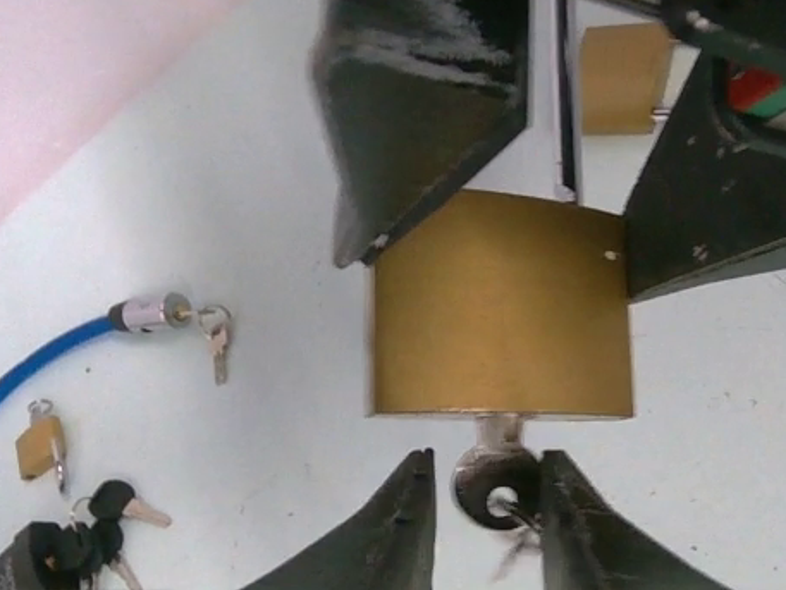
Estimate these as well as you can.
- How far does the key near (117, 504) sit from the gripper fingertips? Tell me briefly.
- The key near (117, 504) lies roughly 39.3 centimeters from the fingertips.
